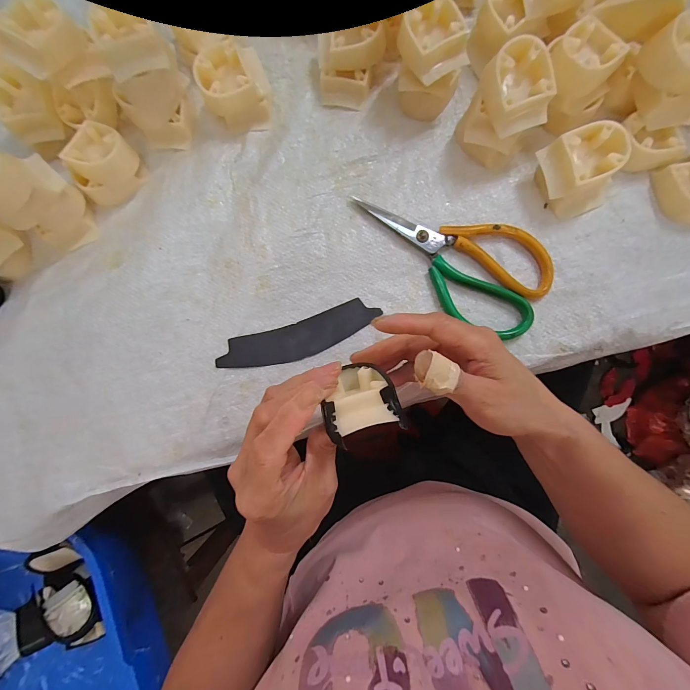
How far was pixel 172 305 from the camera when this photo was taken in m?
0.293

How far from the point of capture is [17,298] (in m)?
0.305

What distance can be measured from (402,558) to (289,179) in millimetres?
349

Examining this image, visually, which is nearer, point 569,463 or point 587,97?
point 569,463

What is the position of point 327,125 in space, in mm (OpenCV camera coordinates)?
(-18, -220, 310)

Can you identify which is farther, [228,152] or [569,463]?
[228,152]

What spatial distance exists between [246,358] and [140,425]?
0.115m

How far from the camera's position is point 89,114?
0.974 ft

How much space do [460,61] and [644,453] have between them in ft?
3.691

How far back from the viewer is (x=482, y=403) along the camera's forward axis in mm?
188

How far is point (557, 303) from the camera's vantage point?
0.284 metres

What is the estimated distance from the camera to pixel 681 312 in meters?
0.278

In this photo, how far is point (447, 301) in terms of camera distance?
0.281 metres

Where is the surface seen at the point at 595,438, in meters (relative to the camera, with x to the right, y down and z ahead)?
(0.172, 0.064, 0.213)

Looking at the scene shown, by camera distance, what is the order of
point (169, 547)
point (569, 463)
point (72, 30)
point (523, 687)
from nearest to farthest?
point (523, 687) < point (569, 463) < point (72, 30) < point (169, 547)

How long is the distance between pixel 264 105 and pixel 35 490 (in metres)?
0.418

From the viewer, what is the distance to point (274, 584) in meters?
0.218

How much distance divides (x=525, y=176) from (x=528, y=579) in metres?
0.331

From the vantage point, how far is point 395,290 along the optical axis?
294 mm

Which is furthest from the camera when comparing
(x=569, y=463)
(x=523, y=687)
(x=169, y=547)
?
(x=169, y=547)

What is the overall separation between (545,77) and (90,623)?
759 millimetres

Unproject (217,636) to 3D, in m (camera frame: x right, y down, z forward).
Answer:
(-0.090, 0.206, 0.219)

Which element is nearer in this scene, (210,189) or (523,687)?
(523,687)
